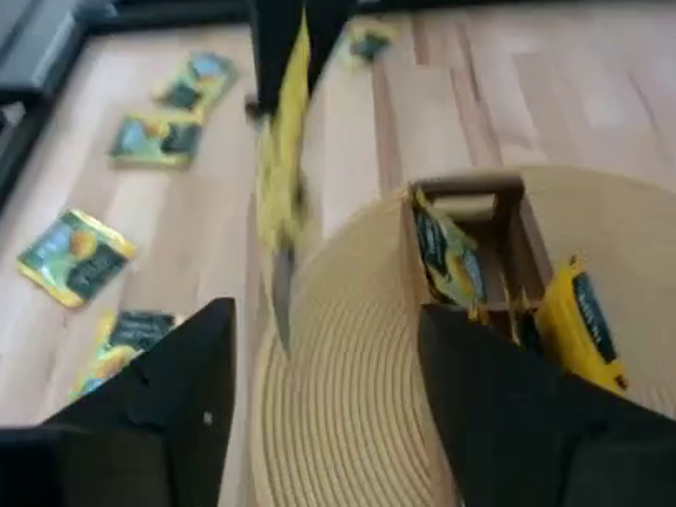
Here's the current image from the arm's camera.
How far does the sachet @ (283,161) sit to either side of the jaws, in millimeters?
left 11 millimeters
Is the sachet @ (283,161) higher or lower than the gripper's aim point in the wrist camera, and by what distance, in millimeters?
up 28 millimeters
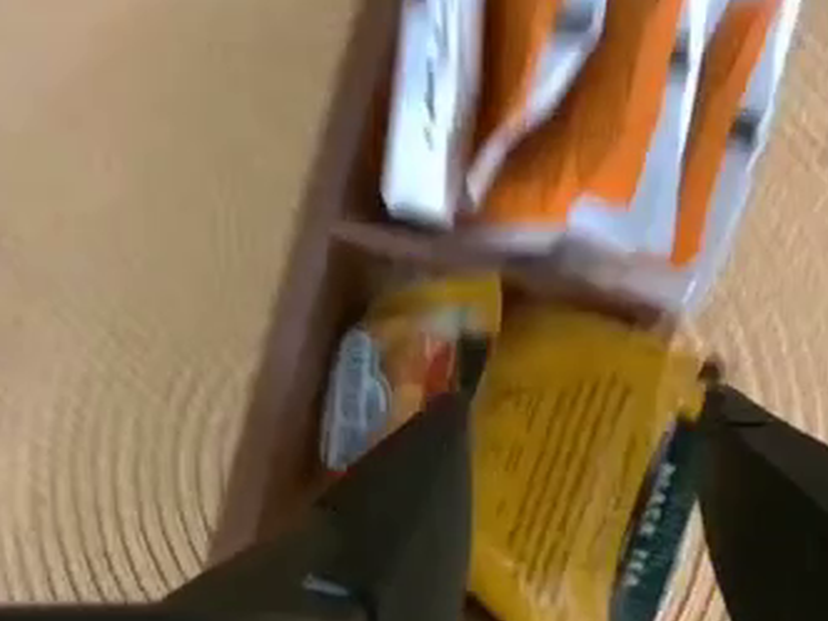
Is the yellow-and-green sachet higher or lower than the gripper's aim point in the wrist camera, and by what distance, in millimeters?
down 31 millimeters
